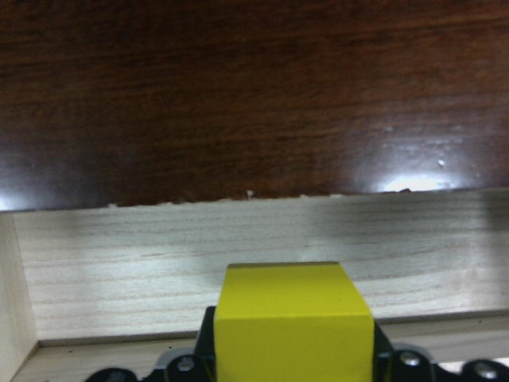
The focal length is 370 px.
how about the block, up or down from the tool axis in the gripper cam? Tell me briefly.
Move the hand up.
